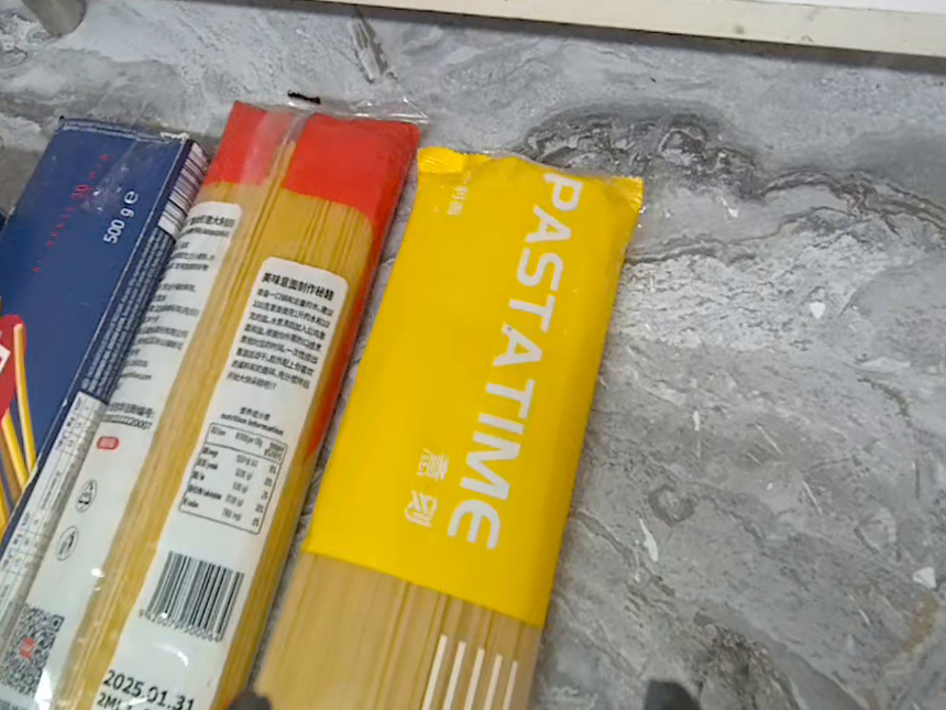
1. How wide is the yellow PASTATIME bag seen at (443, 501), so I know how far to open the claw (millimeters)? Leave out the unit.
80
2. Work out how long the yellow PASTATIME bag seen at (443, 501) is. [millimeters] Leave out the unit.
146
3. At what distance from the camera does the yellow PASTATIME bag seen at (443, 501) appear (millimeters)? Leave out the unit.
230
